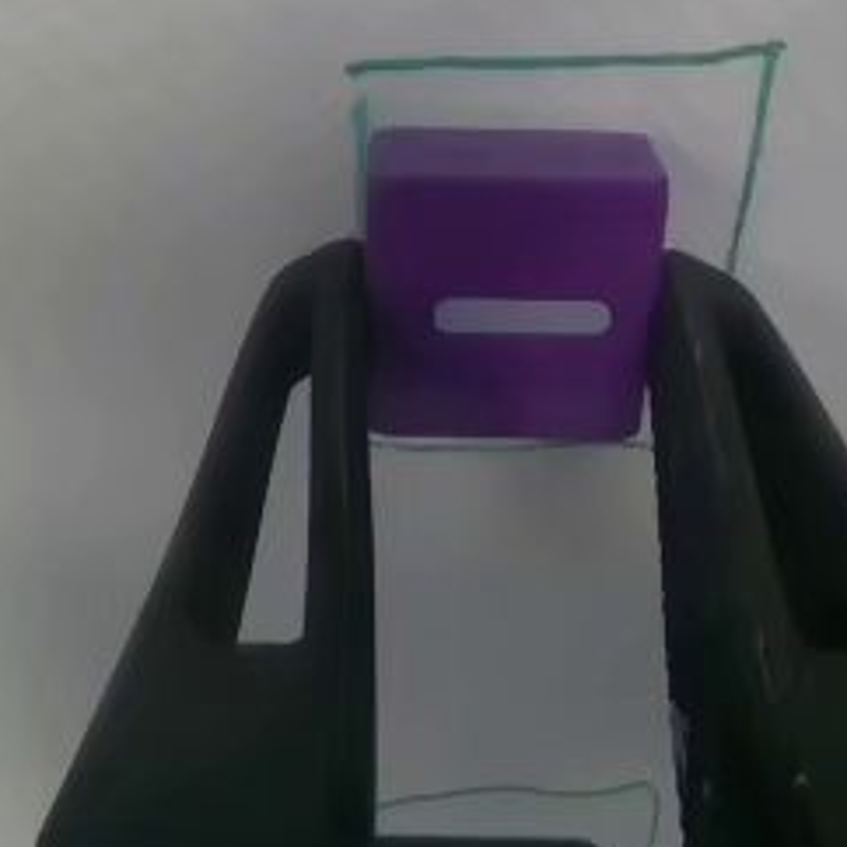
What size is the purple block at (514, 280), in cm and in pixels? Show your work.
Physical span ≈ 3.2 cm
Opposite edges: (511, 434), (518, 130)
Span in pixels = √((518 - 511)² + (434 - 130)²) = 304 px
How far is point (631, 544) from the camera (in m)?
0.151
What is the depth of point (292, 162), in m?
0.127
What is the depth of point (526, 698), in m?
0.163
